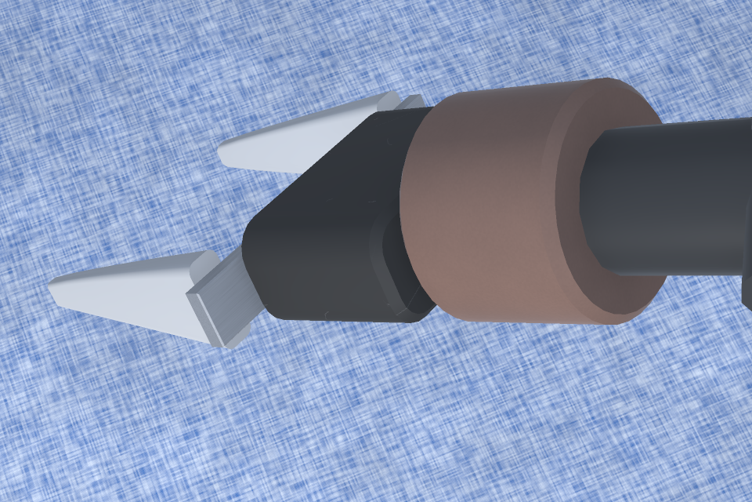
(1) Give me the range from the camera to the spot at pixel column 201, row 61.
Solution: Approximately 96.1cm.
(2) Which has the lower depth value, the spot at pixel column 348, row 0 or the spot at pixel column 447, row 289?
Solution: The spot at pixel column 447, row 289.
(3) In this image, is the spot at pixel column 619, row 121 over 19cm away from the camera?
Solution: Yes.
(4) How far from the spot at pixel column 201, row 61 is the spot at pixel column 447, row 289?
Solution: Approximately 53.0cm.
